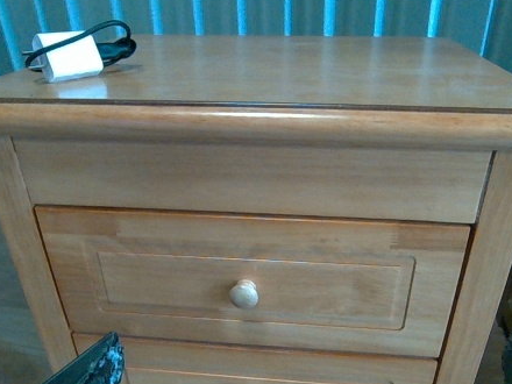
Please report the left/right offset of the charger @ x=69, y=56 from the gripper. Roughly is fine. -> 7 in to the left.
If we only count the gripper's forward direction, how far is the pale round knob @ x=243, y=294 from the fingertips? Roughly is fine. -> Approx. 10 in.
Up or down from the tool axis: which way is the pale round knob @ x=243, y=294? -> Down.
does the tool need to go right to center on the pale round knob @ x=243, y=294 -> No.
